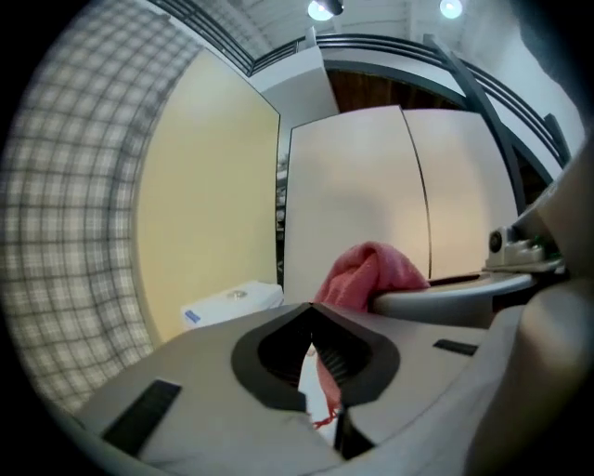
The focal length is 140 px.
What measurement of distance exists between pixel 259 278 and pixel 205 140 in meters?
0.670

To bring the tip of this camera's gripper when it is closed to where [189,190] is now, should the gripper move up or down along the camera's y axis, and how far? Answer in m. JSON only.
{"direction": "up", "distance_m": 0.215}

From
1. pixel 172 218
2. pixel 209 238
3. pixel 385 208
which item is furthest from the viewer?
pixel 385 208

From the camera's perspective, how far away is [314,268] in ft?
2.618

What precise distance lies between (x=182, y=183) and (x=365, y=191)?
845 millimetres

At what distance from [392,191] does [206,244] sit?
2.974 feet

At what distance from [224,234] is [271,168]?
0.524m

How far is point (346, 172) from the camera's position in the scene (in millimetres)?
780

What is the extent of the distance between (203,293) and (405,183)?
3.485 feet

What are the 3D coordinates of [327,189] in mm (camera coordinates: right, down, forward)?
(171, -291, 820)

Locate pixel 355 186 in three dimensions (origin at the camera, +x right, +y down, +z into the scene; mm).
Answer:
(328, -292, 750)

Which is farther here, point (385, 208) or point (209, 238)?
point (385, 208)

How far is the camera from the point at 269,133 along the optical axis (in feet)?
2.612

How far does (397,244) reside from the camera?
622 millimetres

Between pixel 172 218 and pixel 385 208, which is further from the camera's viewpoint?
pixel 385 208

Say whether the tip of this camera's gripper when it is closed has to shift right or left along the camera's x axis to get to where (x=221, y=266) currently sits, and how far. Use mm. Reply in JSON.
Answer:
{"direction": "left", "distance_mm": 313}

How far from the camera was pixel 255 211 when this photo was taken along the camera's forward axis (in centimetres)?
68.9

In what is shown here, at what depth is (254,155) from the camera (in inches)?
26.88

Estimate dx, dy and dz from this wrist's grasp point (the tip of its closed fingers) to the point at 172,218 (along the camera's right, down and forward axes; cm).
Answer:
(-40.6, -11.0, 23.8)

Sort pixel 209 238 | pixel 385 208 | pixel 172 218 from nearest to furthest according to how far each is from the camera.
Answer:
pixel 172 218 < pixel 209 238 < pixel 385 208

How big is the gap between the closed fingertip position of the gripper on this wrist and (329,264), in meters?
0.681

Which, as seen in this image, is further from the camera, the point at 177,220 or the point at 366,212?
the point at 366,212

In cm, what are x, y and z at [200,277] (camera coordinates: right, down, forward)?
(-34.5, 14.3, 42.4)

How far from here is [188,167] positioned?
388 millimetres

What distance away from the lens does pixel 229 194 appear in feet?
1.813

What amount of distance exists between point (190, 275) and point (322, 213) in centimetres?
70.8

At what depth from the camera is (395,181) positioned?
0.652m
